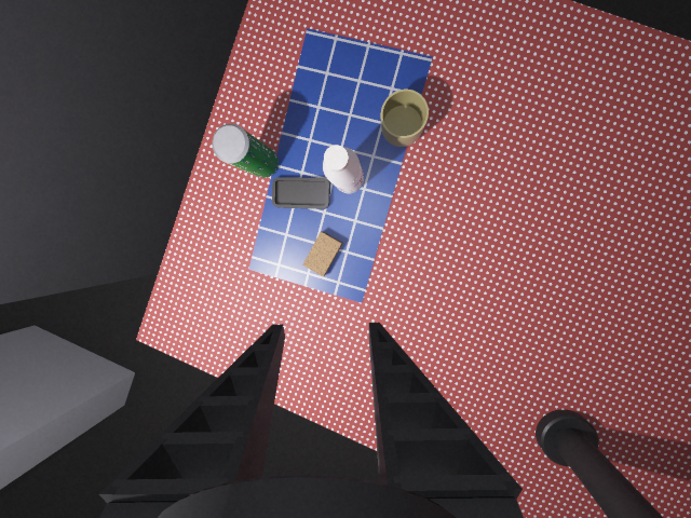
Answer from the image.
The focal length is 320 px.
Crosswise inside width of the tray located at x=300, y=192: 41mm
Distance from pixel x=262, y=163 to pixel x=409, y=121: 250mm
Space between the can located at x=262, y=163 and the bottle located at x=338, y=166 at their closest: 101mm
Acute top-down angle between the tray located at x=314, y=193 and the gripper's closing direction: 3°
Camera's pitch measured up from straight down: 8°
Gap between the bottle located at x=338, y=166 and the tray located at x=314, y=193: 9mm
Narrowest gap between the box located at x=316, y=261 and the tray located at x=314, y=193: 39mm
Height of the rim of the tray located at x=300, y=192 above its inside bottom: 8mm
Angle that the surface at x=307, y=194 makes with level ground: 0°
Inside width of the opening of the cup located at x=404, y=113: 65mm
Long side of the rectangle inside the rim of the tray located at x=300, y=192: 89mm
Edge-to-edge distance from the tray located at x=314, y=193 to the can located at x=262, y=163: 10mm
